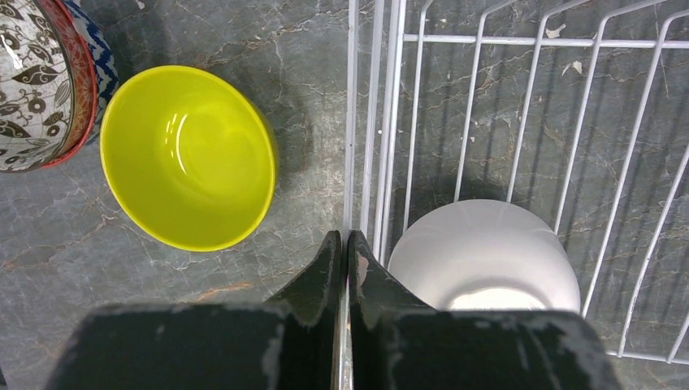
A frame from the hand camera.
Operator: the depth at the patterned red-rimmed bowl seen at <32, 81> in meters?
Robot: 0.179 m
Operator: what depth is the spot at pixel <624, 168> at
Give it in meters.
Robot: 0.221 m
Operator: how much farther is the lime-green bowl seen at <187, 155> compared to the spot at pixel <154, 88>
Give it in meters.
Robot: 0.041 m
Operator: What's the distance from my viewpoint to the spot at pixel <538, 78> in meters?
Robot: 0.214 m
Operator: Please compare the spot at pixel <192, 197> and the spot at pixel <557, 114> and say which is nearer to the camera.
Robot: The spot at pixel <557, 114>
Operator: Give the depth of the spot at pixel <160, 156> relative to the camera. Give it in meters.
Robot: 0.247 m
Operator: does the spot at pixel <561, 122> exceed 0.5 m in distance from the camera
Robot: No
